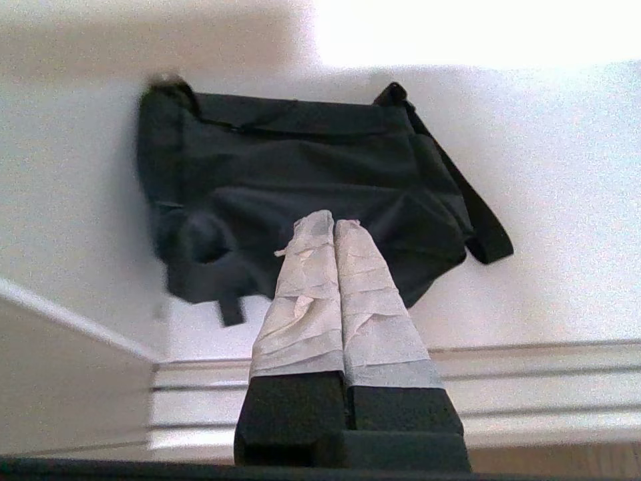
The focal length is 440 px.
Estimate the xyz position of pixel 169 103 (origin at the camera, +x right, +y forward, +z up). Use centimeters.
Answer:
(-15.2, 42.6, 13.8)

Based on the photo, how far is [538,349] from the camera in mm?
516

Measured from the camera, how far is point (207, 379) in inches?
19.11

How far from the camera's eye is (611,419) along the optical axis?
0.49 m

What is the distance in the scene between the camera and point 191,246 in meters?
0.37

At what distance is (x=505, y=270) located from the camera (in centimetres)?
55.1

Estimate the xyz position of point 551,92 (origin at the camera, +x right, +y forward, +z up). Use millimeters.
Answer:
(343, 670, 220)

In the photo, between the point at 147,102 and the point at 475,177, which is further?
the point at 475,177

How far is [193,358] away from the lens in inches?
18.97

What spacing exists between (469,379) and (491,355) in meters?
0.04

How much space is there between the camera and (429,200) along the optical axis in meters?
0.47

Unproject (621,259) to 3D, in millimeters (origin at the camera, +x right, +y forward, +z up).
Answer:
(373, 564, -24)

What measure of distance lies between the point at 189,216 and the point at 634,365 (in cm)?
51.8

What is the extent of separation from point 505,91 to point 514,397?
1.441 feet

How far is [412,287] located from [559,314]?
0.664 ft

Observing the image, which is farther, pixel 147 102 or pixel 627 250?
pixel 627 250

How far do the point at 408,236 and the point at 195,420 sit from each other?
307mm

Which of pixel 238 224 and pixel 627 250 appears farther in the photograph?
pixel 627 250

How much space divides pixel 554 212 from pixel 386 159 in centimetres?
24.6

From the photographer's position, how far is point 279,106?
1.681 feet

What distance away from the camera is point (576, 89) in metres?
0.67
